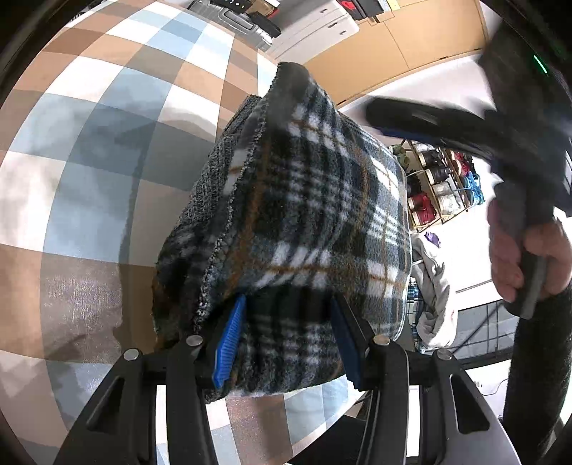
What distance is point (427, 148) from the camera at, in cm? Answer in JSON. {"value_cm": 117.8}
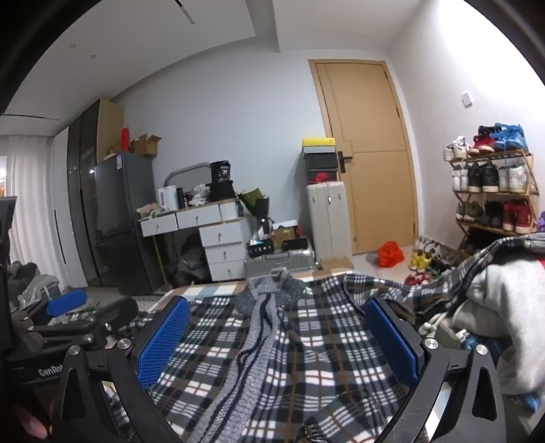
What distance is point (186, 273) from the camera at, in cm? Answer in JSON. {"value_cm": 166.8}
